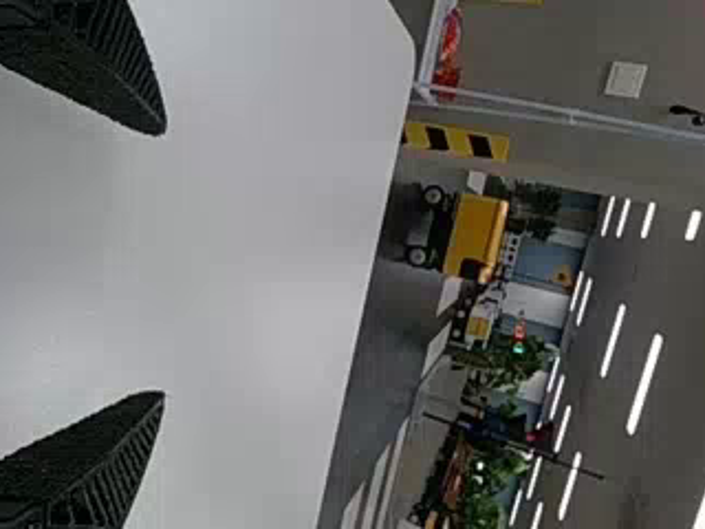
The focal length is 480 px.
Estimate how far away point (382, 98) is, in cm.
49.3
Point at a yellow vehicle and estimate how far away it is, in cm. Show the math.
Pixel: (468, 225)
Edges: (446, 274), (467, 195)
Size in the image = sqrt((467 - 446)^2 + (274 - 195)^2) = 82 px
Physical size: about 69.5 cm
Depth = focal length * physical size / size in the image = 480 * 69.5 / 82 = 406.8 cm
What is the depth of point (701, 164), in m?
1.747
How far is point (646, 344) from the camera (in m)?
6.181
